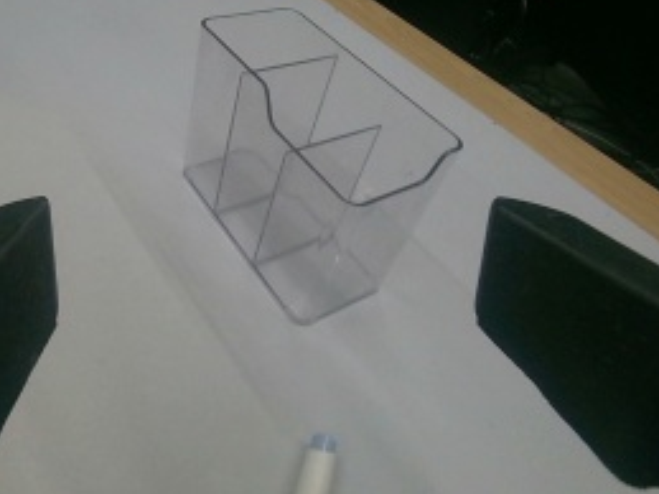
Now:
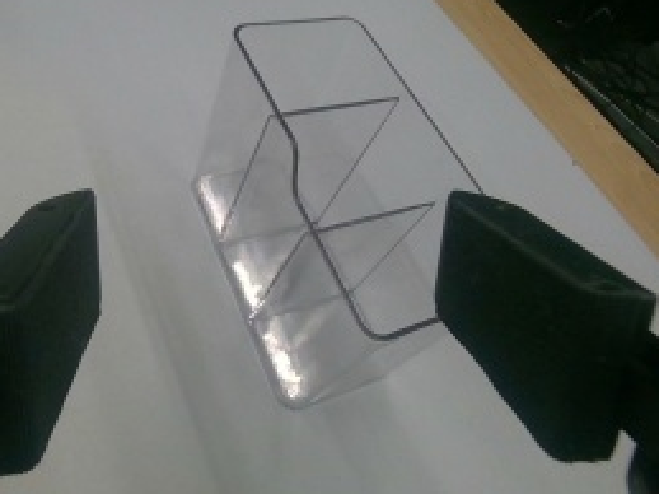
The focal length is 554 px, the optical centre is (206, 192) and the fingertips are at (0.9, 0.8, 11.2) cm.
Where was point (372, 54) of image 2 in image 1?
[311, 29]
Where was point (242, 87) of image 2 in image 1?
[214, 66]
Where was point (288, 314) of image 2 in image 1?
[284, 254]
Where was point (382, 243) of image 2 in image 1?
[358, 155]
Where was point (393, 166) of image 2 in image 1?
[347, 105]
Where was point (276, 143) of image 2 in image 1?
[250, 94]
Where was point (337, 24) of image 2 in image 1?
[280, 12]
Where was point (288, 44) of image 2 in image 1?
[248, 27]
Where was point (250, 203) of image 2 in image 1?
[233, 179]
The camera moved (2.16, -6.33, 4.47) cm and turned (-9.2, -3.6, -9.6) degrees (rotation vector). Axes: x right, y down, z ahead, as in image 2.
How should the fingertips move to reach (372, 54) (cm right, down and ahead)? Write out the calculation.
Same point in image 1: (311, 29)
Lens distortion: small
With the camera's turn undone = (311, 29) rotated by (9.2, 3.6, 9.6) degrees = (391, -52)
Shift in y = -52 - 54 = -106 px
Pixels from centre = -52 - 192 = -244 px
Depth = (focal length × move down - pixels from centre × move ahead) / shift = (554 × (-6.33) - (-244) × 4.47) / (-106) = (-3506.82 - (-1090.68)) / (-106) = -2416.14 / (-106) = 22.8 cm
Right of the camera = (x - centre x) × depth / focal length = (372 - 206) × 22.8 / 554 = 6.8 cm
Down from the camera = (y - centre y) × depth / focal length = (54 - 192) × 22.8 / 554 = -5.7 cm
From the fingertips = (right, down, depth) - fingertips = (6.8, -5.7, 22.8) - (0.9, 0.8, 11.2) = (5.9, -6.5, 11.6) cm
Would the fingertips close on that exact spot? no
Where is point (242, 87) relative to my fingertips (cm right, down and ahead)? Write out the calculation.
Same point in image 1: (214, 66)
Lens distortion: small
With the camera's turn undone = (214, 66) rotated by (9.2, 3.6, 9.6) degrees = (280, -26)
Shift in y = -26 - 87 = -113 px
Pixels from centre = -26 - 192 = -218 px
Depth = (focal length × move down - pixels from centre × move ahead) / shift = (554 × (-6.33) - (-218) × 4.47) / (-113) = (-3506.82 - (-974.46)) / (-113) = -2532.36 / (-113) = 22.4 cm
Right of the camera = (x - centre x) × depth / focal length = (242 - 206) × 22.4 / 554 = 1.5 cm
Down from the camera = (y - centre y) × depth / focal length = (87 - 192) × 22.4 / 554 = -4.2 cm
From the fingertips = (right, down, depth) - fingertips = (1.5, -4.2, 22.4) - (0.9, 0.8, 11.2) = (0.6, -5.0, 11.2) cm
Would the fingertips close on that exact spot? no
